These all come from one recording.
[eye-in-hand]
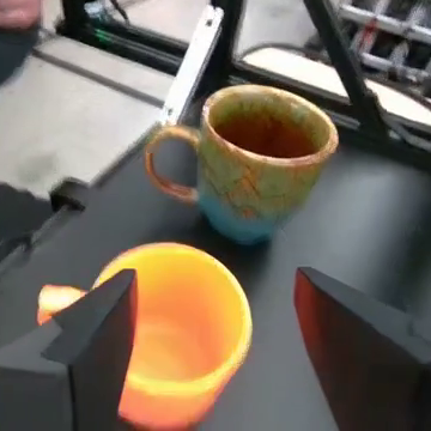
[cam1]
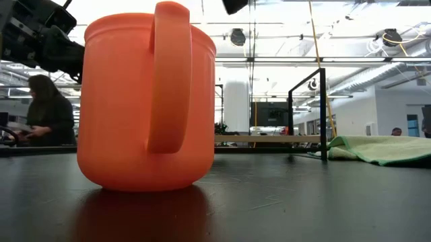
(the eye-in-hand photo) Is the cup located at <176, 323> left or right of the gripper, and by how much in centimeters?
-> left: 1.2 cm
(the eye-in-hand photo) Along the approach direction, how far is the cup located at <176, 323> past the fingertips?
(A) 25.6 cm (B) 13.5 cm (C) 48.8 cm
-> B
